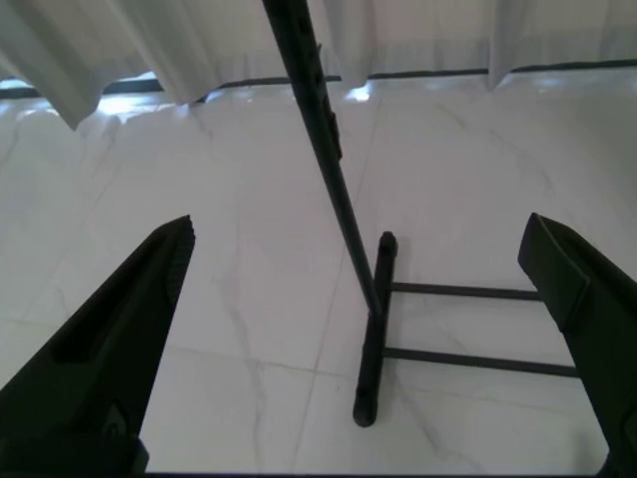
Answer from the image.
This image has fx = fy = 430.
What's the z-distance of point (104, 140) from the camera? It's about 144.9 centimeters away.
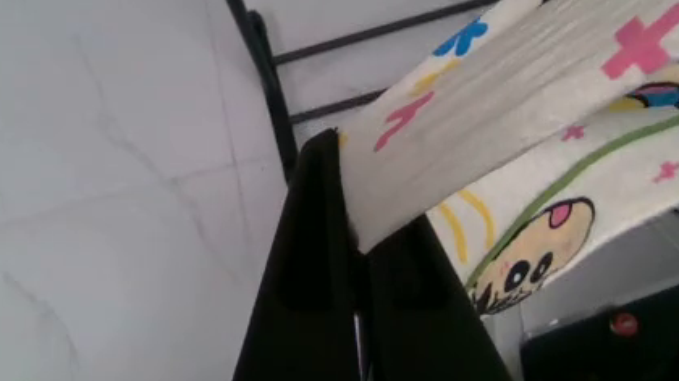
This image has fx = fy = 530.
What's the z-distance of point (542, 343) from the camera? It's about 69.6 centimeters away.
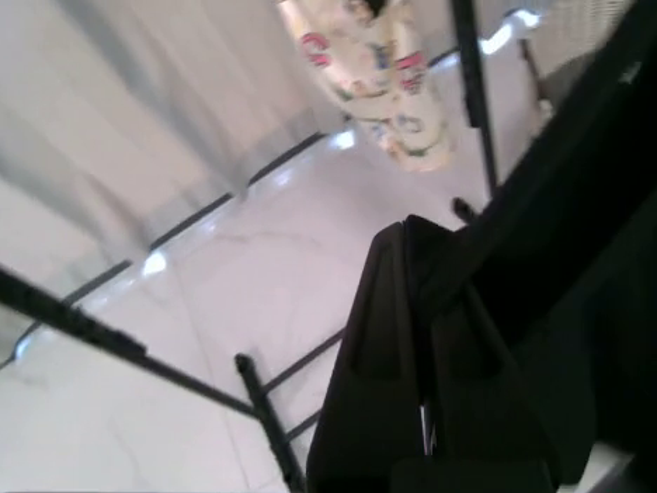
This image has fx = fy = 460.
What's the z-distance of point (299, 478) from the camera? It's about 101.1 centimeters away.
